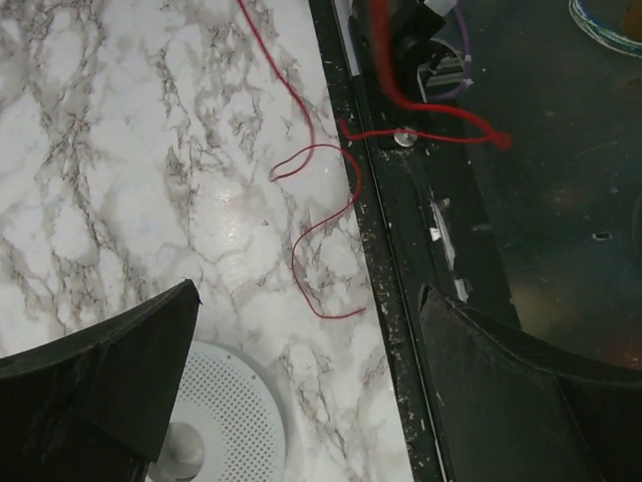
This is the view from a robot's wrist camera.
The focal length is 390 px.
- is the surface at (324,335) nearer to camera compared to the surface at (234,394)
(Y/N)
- N
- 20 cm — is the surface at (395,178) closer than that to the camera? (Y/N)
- N
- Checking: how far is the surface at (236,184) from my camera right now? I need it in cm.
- Roughly 47.6 cm
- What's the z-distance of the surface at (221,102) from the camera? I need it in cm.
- Roughly 50.0 cm
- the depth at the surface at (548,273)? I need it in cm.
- Roughly 46.4 cm
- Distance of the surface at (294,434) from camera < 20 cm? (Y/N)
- N
